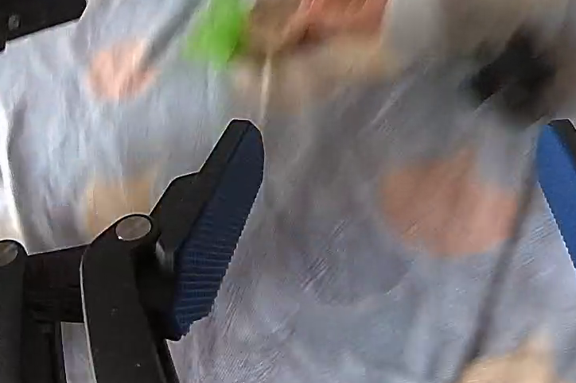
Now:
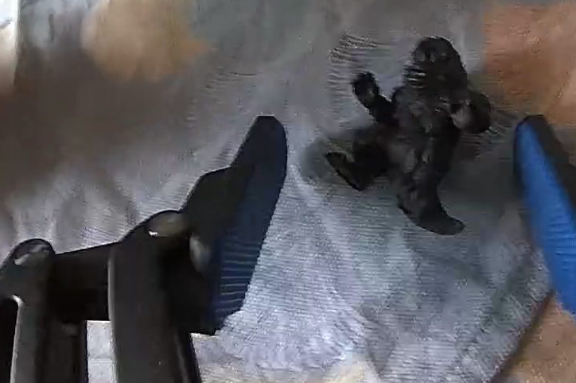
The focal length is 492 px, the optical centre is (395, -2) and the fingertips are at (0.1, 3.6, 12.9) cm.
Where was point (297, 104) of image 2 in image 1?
[256, 268]
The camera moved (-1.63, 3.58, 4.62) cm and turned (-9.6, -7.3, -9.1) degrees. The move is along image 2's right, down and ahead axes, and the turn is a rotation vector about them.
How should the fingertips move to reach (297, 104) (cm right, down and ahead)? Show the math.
Same point in image 1: (256, 268)
Lens distortion: too large to triangulate
Depth ~ 13.5 cm
Right of the camera = (x - centre x) * depth / focal length = (297 - 395) * 13.5 / 492 = -2.7 cm
Down from the camera = (y - centre y) * depth / focal length = (104 - (-2)) * 13.5 / 492 = 2.9 cm
Offset = (right, down, depth) - fingertips = (-2.7, 2.9, 13.5) - (0.1, 3.6, 12.9) = (-2.8, -0.7, 0.6) cm
Between the fingers? maybe
